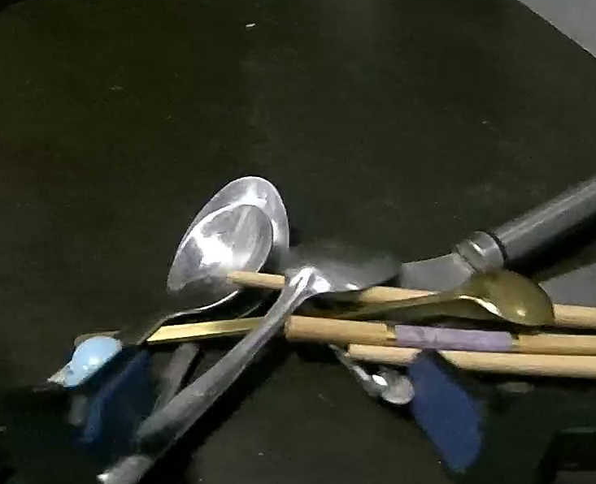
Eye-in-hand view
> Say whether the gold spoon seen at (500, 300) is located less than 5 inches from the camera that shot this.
Nope.
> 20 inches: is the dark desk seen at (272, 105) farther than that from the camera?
Nope.
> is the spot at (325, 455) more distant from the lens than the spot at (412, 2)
Nope.
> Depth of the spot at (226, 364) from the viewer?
About 7 inches.
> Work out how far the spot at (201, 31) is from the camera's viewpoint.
About 17 inches.
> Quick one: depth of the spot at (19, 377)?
About 7 inches.
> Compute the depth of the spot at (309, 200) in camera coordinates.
About 10 inches.
